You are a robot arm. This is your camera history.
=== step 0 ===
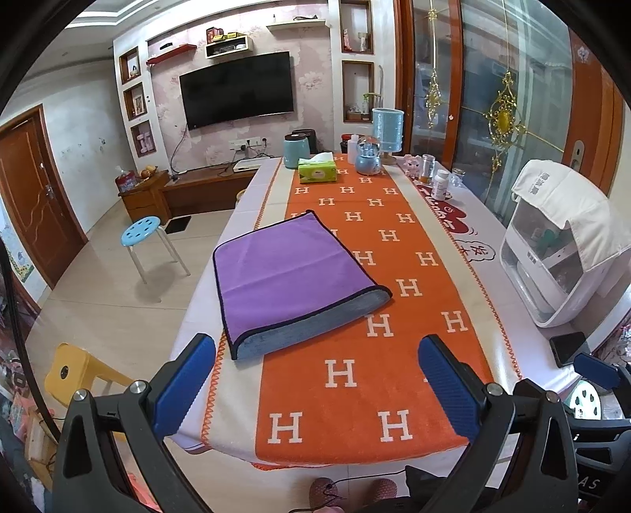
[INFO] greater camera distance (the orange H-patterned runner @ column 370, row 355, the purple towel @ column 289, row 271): the purple towel
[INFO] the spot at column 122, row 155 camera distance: 264.1 centimeters
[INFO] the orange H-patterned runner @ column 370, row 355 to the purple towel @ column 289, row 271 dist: 23.7 centimeters
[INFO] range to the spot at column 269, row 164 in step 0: 104.0 centimeters
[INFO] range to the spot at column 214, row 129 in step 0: 206.7 centimeters
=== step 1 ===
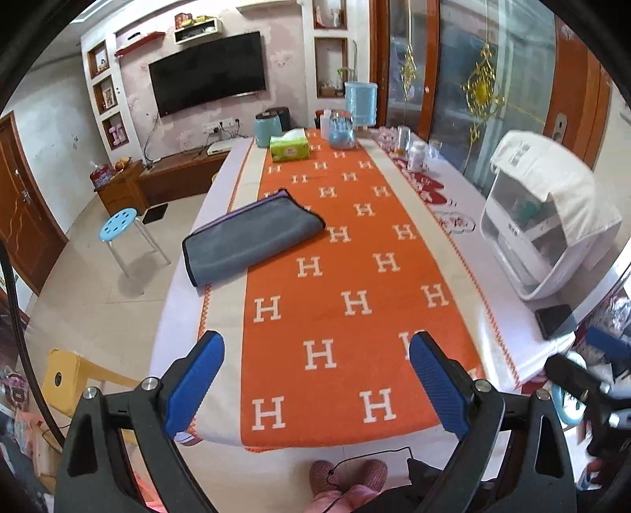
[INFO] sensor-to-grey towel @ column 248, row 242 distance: 49.6 centimeters
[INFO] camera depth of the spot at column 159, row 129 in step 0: 190.6 centimeters
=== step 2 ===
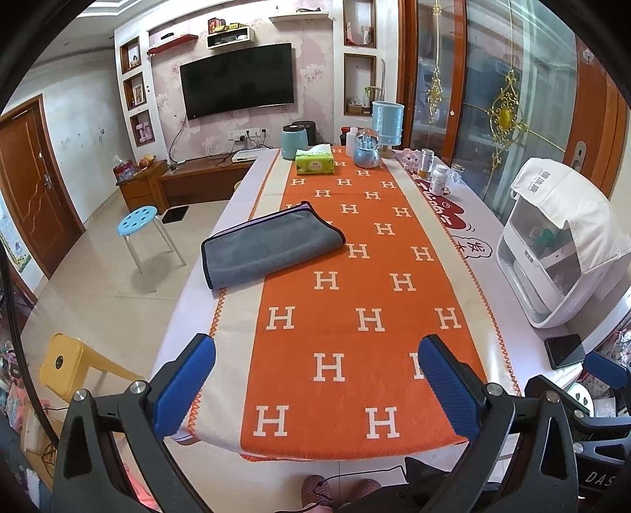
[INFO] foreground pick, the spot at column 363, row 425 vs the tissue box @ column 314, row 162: the spot at column 363, row 425
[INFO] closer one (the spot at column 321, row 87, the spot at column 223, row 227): the spot at column 223, row 227
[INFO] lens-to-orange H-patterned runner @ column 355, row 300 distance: 42.8 centimeters
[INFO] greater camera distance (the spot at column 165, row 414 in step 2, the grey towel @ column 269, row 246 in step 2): the grey towel @ column 269, row 246 in step 2
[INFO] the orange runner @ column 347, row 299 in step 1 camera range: 41.0 centimeters
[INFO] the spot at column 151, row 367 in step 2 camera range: 105.5 centimeters
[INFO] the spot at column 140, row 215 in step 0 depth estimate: 212.9 centimeters
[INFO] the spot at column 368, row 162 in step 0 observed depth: 85.5 centimeters
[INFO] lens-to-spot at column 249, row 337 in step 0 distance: 36.9 centimeters
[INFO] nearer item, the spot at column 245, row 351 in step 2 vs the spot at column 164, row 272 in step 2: the spot at column 245, row 351 in step 2
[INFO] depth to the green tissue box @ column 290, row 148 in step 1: 76.3 centimeters
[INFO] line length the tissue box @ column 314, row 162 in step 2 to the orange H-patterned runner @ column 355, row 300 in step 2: 56.5 centimeters
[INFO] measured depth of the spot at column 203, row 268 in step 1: 43.9 centimeters
